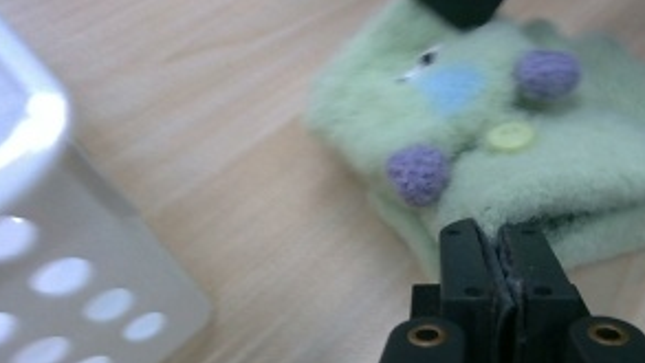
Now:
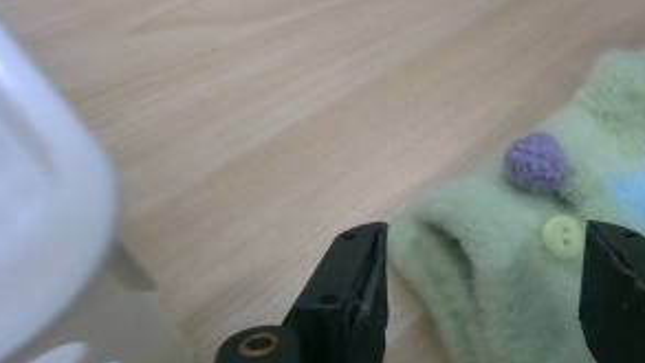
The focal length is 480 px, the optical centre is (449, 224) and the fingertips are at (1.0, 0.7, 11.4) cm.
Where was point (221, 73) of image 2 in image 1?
[234, 83]
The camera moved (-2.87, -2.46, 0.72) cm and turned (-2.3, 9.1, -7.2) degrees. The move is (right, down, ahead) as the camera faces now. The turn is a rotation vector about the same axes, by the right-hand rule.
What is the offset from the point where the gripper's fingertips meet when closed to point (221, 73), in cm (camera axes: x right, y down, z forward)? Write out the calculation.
In image 1: (234, 83)
Lens distortion: small
With the camera's turn undone = (234, 83) rotated by (2.3, -9.1, 7.2) degrees = (154, 14)
Shift in x = 154 - 221 = -67 px
Pixels from centre = 154 - 449 = -295 px
Depth = (focal length × move right - pixels from centre × move ahead) / shift = (480 × (-2.87) - (-295) × 0.72) / (-67) = (-1377.6 - (-212.4)) / (-67) = -1165.2 / (-67) = 17.4 cm
Right of the camera = (x - centre x) × depth / focal length = (221 - 449) × 17.4 / 480 = -8.3 cm
Down from the camera = (y - centre y) × depth / focal length = (73 - 224) × 17.4 / 480 = -5.5 cm
From the fingertips = (right, down, depth) - fingertips = (-8.3, -5.5, 17.4) - (1.0, 0.7, 11.4) = (-9.3, -6.2, 6.0) cm
Between the fingers? no
